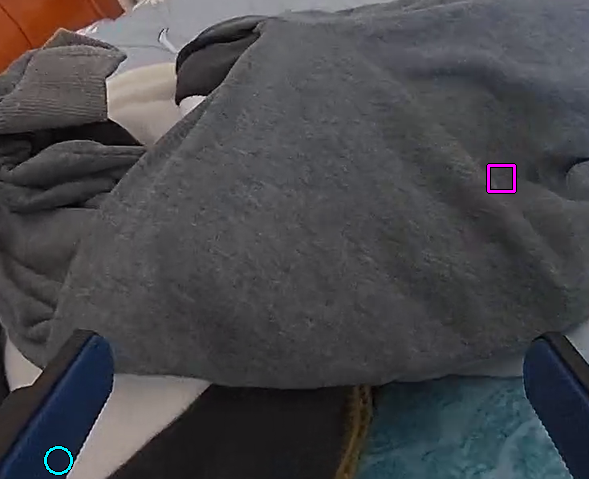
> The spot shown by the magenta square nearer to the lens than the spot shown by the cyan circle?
nope
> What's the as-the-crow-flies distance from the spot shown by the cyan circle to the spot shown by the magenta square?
Measured point to point, the spot shown by the cyan circle and the spot shown by the magenta square are 0.207 m apart.
